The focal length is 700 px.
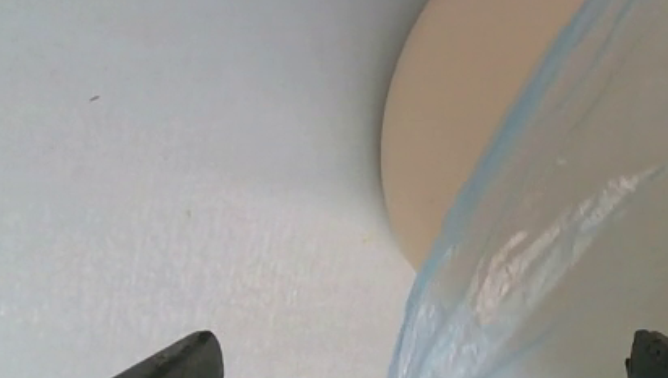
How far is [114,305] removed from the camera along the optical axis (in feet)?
0.929

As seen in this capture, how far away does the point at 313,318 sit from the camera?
33.5cm

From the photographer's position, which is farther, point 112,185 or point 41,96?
point 112,185

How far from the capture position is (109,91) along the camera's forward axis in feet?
0.844

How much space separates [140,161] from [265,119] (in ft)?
0.166

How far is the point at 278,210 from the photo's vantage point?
307 mm

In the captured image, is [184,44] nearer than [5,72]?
No

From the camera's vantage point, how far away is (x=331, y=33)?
29.2 cm

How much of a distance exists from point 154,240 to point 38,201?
4.4cm

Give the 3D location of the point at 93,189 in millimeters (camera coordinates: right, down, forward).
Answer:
(-85, 1, 265)

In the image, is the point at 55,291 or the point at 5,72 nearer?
the point at 5,72

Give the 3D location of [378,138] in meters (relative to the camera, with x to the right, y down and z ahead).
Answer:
(0.021, -0.022, 0.320)

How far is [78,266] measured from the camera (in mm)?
271

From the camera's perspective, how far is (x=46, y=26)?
24.2 centimetres

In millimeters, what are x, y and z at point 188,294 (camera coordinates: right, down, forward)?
(-59, 44, 298)

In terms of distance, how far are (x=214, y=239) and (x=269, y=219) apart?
0.081ft

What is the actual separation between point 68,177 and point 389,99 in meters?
0.133

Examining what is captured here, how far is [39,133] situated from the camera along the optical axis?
25.1cm

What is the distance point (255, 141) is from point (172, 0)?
0.201 feet

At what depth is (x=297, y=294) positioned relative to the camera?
0.326 meters

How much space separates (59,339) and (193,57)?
0.389ft
